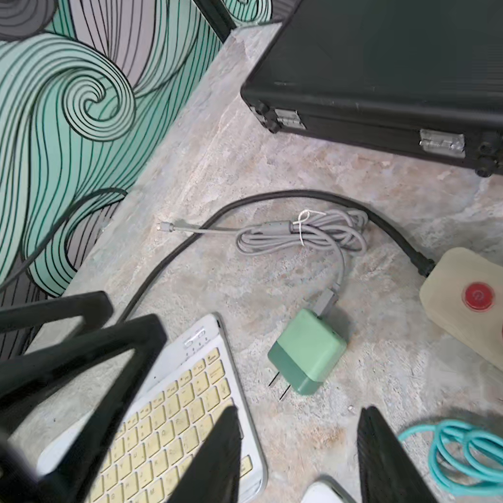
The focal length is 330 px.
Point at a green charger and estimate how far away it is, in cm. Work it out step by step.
Location: (306, 350)
Opposite edges: (285, 378), (328, 326)
Size in the image = √((328 - 285)² + (378 - 326)²) = 67 px
True size ≈ 4.7 cm
Depth = focal length × true size / size in the image = 330 × 4.7 / 67 = 23.1 cm
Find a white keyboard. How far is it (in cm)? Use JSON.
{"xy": [190, 386], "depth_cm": 29.9}
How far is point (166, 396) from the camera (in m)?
0.31
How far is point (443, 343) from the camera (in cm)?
22.4
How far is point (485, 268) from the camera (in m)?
0.20
